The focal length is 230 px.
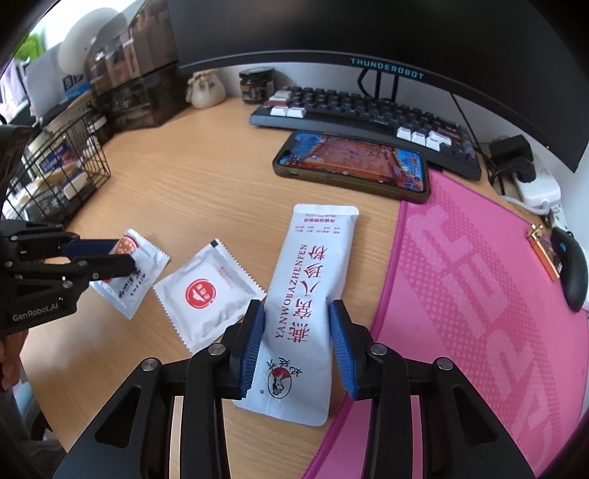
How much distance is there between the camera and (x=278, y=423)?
0.319 feet

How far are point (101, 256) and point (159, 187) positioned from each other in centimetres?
12.7

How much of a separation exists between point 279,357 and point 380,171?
0.18m

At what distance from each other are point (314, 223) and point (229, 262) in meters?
0.07

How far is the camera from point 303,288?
133 mm

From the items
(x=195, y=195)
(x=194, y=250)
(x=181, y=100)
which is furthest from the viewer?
(x=181, y=100)

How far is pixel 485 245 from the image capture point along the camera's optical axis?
15.2cm

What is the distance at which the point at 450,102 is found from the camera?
240 millimetres

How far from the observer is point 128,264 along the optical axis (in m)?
0.14

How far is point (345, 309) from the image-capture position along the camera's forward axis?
110mm

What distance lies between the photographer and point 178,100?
0.36 metres

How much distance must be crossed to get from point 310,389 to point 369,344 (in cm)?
4.7

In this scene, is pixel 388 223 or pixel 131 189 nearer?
pixel 388 223

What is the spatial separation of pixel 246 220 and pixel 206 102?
0.34 metres

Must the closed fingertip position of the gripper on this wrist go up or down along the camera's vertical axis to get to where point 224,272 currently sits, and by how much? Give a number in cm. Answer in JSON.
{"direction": "up", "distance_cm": 1.9}

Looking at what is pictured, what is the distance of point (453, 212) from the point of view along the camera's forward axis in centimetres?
17.5

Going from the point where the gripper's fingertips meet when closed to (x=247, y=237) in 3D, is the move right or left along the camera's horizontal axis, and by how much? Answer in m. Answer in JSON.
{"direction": "left", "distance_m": 0.037}

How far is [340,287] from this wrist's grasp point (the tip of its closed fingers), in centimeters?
3.1

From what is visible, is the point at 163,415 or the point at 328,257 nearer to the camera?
the point at 163,415

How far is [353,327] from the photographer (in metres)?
0.09

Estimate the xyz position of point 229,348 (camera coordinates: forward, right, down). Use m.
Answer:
(0.079, -0.025, 0.039)

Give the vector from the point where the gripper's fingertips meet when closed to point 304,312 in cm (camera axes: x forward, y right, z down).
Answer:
(-0.5, 0.5, 0.0)

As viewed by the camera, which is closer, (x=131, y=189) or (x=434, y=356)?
(x=434, y=356)

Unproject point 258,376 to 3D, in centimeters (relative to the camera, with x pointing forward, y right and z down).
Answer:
(11.0, -2.0, 7.1)

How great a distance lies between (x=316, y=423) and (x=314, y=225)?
0.425 feet

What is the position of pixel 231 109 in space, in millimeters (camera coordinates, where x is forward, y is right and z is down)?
(342, -111, -246)

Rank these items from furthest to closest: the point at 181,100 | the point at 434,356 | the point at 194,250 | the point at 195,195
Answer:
the point at 181,100 → the point at 195,195 → the point at 194,250 → the point at 434,356
